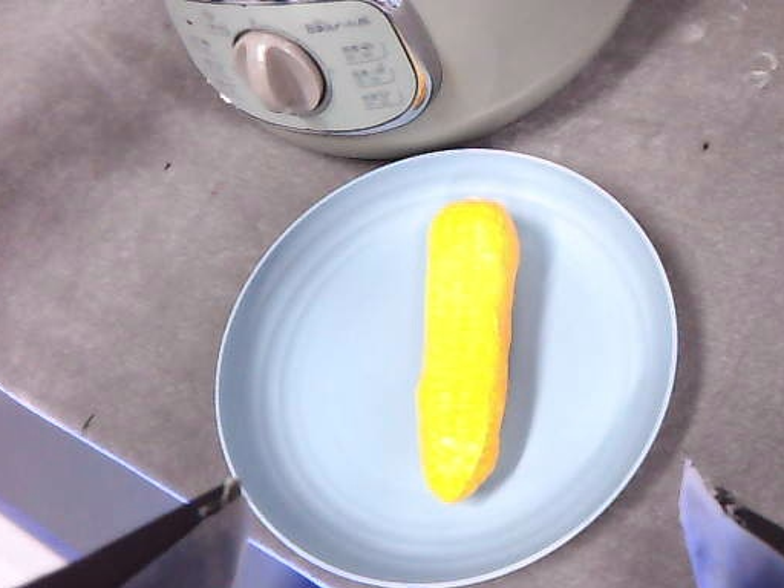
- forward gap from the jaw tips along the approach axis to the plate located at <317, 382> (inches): 7.1
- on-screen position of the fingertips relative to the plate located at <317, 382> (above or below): below
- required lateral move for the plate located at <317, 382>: left
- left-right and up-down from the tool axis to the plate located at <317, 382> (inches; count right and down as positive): (-2.7, 2.0)
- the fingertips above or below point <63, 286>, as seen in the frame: below
